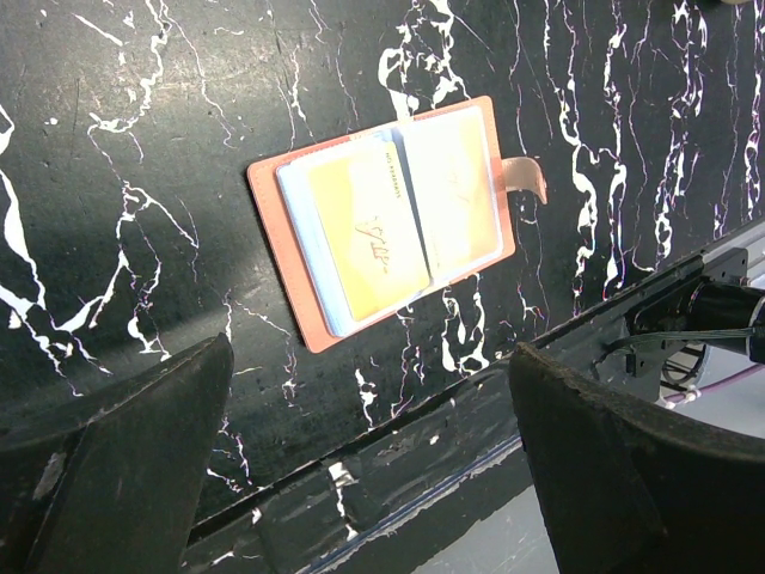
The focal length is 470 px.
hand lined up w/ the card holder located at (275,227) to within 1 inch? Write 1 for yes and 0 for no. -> 0
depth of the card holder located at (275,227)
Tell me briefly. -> 9.2 inches from the camera.
